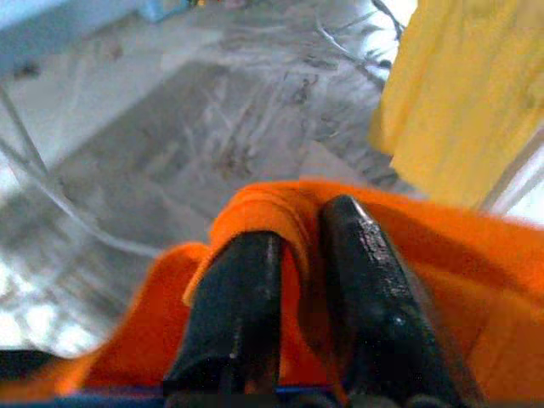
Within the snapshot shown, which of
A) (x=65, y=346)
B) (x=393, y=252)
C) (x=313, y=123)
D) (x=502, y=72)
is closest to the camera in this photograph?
(x=393, y=252)

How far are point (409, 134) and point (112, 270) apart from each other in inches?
36.13

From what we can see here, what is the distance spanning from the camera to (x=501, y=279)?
0.085 m

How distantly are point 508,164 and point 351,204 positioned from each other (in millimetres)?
807

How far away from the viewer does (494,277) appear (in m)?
0.086

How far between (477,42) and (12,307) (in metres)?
1.280

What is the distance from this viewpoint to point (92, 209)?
3.572 feet

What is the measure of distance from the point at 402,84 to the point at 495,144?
303 millimetres

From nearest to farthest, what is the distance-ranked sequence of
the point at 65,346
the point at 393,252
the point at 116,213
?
1. the point at 393,252
2. the point at 65,346
3. the point at 116,213

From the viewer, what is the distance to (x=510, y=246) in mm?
89

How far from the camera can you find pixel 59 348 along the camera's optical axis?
2.755 feet

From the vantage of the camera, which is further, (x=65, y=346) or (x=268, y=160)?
(x=268, y=160)

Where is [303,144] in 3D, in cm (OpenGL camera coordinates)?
(11.2, 20.4, -124.8)

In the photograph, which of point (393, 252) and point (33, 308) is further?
point (33, 308)

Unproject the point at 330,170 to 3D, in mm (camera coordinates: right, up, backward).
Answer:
(193, 101, -1166)

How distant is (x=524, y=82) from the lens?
657 mm

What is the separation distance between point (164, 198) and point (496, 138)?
91.6 cm

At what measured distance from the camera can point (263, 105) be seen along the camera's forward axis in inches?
54.70

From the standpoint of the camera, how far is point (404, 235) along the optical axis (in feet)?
0.302

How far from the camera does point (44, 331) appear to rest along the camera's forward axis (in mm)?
864

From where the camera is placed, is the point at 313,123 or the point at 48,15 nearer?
the point at 48,15

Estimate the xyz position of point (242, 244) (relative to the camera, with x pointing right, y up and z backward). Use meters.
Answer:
(-0.006, -0.008, -0.066)

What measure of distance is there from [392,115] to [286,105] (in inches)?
19.60
